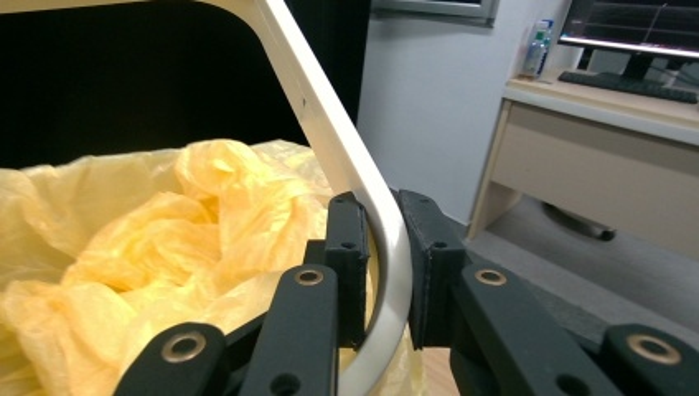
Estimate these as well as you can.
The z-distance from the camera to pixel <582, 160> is 4.1 ft.
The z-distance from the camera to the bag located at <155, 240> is 0.6 ft.
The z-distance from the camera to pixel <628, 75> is 4.7 ft.
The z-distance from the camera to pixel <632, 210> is 3.9 ft.
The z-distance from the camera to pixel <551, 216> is 6.1 ft.
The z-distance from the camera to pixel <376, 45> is 5.4 ft.
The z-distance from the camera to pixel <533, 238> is 5.6 ft.
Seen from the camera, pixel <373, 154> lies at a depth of 6.2 ft.
